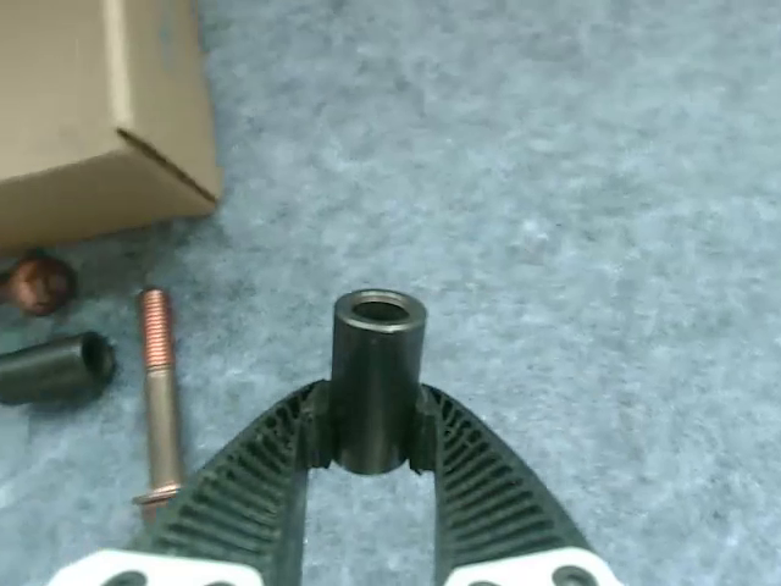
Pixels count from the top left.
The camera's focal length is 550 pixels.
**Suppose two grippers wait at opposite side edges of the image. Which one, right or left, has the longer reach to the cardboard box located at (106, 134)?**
Right

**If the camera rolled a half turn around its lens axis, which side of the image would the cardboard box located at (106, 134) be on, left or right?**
Right

